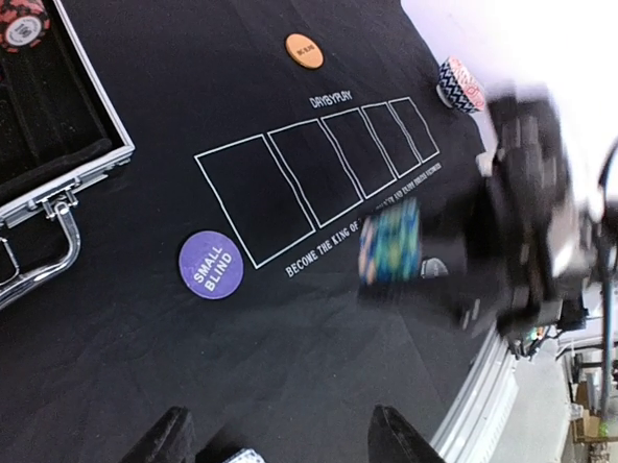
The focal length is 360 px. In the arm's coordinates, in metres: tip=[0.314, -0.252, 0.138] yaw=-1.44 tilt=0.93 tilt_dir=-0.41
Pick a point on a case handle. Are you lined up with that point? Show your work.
Case handle: pixel (16, 288)
Going straight down, the gripper lands at: (160, 385)
Gap right in the picture ≈ -0.092 m
Gap up in the picture ≈ 0.047 m
Picture right, in the arm's axes = (cos(yaw), sin(yaw)) = (cos(-1.44), sin(-1.44)) = (0.130, -0.991)
Picture up, in the arm's axes = (-sin(yaw), cos(yaw)) = (0.991, 0.130)
Move = gap right * picture right + gap up * picture up = -0.092 * (0.130, -0.991) + 0.047 * (0.991, 0.130) = (0.035, 0.097) m
New position = tip + move = (0.314, -0.252) + (0.035, 0.097) = (0.349, -0.155) m
Length of the move = sqrt(0.035^2 + 0.097^2) = 0.103 m
Lined up (within 0.02 m)? 0.103 >= 0.02, so no
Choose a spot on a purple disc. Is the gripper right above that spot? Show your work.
Purple disc: pixel (211, 260)
Going straight down, the gripper lands at: (160, 385)
Gap right in the picture ≈ 0.030 m
Gap up in the picture ≈ 0.085 m
Picture right, in the arm's axes = (cos(yaw), sin(yaw)) = (cos(-1.44), sin(-1.44)) = (0.130, -0.991)
Picture up, in the arm's axes = (-sin(yaw), cos(yaw)) = (0.991, 0.130)
Move = gap right * picture right + gap up * picture up = 0.030 * (0.130, -0.991) + 0.085 * (0.991, 0.130) = (0.088, -0.019) m
New position = tip + move = (0.314, -0.252) + (0.088, -0.019) = (0.402, -0.271) m
Length of the move = sqrt(0.088^2 + (-0.019)^2) = 0.090 m
Lined up (within 0.02 m)? 0.090 >= 0.02, so no
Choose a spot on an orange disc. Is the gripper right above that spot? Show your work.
Orange disc: pixel (303, 50)
Going straight down, the gripper lands at: (160, 385)
Gap right in the picture ≈ 0.116 m
Gap up in the picture ≈ 0.340 m
Picture right, in the arm's axes = (cos(yaw), sin(yaw)) = (cos(-1.44), sin(-1.44)) = (0.130, -0.991)
Picture up, in the arm's axes = (-sin(yaw), cos(yaw)) = (0.991, 0.130)
Move = gap right * picture right + gap up * picture up = 0.116 * (0.130, -0.991) + 0.340 * (0.991, 0.130) = (0.352, -0.071) m
New position = tip + move = (0.314, -0.252) + (0.352, -0.071) = (0.666, -0.323) m
Length of the move = sqrt(0.352^2 + (-0.071)^2) = 0.359 m
Lined up (within 0.02 m)? 0.359 >= 0.02, so no
